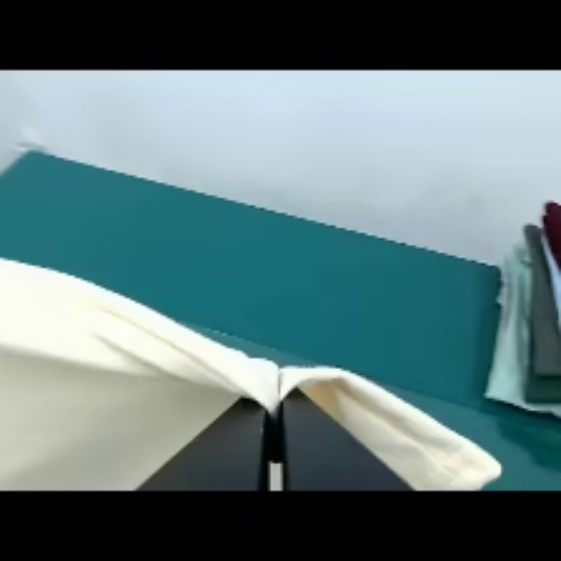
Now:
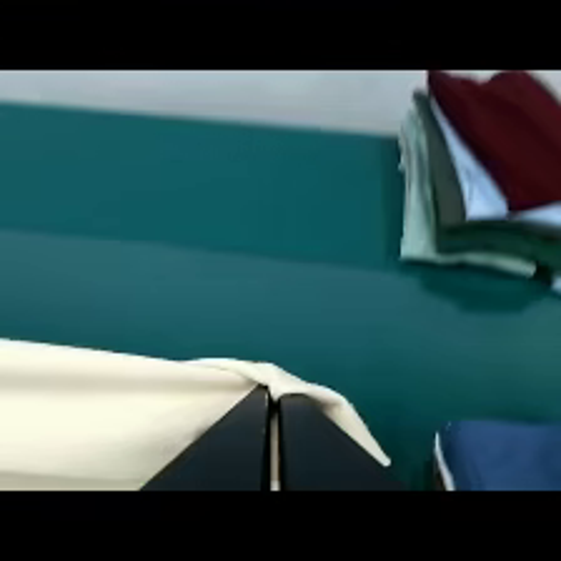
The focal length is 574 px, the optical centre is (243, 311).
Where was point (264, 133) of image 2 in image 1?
[368, 242]
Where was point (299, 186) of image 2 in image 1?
[393, 300]
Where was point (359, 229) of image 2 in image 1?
[447, 354]
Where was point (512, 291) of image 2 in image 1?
out of view
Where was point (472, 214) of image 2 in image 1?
out of view
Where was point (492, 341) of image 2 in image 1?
out of view
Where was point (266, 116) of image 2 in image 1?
[372, 226]
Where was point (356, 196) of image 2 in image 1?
[449, 322]
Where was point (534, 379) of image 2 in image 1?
out of view
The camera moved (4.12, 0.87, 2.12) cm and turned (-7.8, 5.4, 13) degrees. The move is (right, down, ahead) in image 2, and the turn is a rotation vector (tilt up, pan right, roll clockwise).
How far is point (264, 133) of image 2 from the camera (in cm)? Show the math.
In image 1: (368, 242)
Lens distortion: small
Without the rotation = (368, 242) rotated by (7.8, -5.4, -13) degrees = (288, 142)
Disparity in x = 288 - 264 = 24 px
Pixels from centre = 288 - 243 = 45 px
Depth = (focal length × move right - pixels from centre × move ahead) / disparity = (574 × 4.12 - 45 × 2.12) / 24 = (2364.88 - 95.4) / 24 = 2269.48 / 24 = 94.6 cm
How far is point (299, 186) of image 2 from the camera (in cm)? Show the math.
In image 1: (393, 300)
Lens distortion: small
Without the rotation = (393, 300) rotated by (7.8, -5.4, -13) degrees = (324, 195)
Disparity in x = 324 - 299 = 25 px
Pixels from centre = 324 - 243 = 81 px
Depth = (focal length × move right - pixels from centre × move ahead) / disparity = (574 × 4.12 - 81 × 2.12) / 25 = (2364.88 - 171.72) / 25 = 2193.16 / 25 = 87.7 cm
